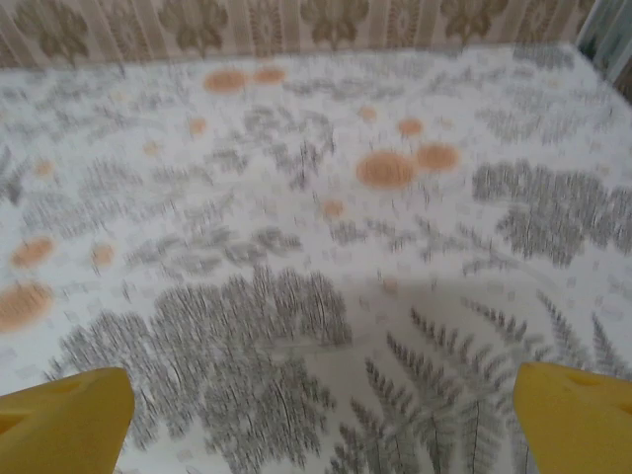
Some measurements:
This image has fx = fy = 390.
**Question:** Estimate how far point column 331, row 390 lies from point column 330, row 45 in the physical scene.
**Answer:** About 36.1 centimeters.

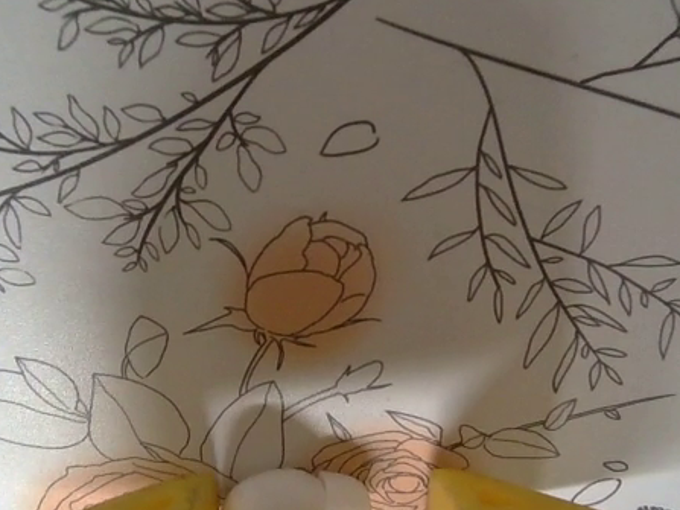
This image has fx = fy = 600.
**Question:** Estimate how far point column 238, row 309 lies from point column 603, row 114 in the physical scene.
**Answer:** About 5.1 centimeters.

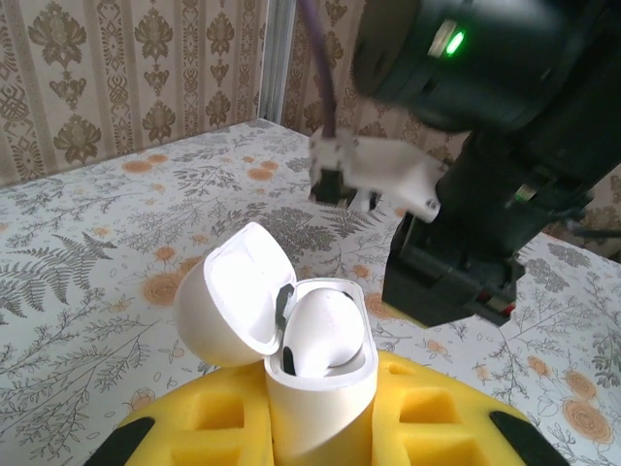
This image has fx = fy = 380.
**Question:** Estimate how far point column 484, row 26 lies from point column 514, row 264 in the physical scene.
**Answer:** About 12.8 centimeters.

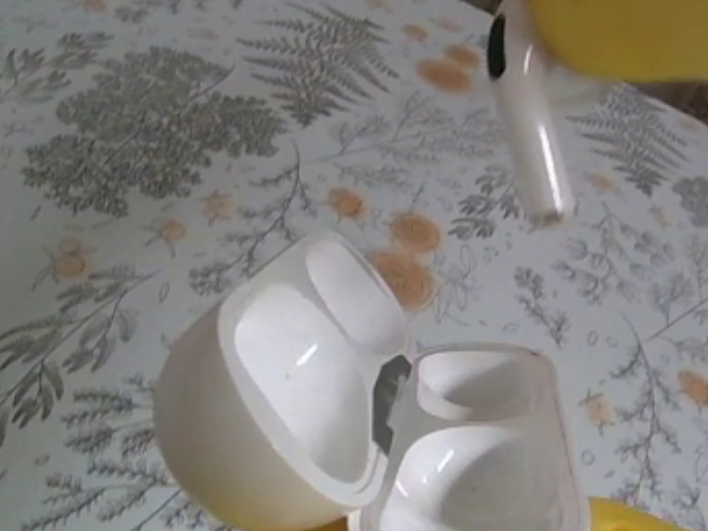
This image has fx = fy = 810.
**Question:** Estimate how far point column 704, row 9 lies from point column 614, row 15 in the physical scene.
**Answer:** About 0.9 centimeters.

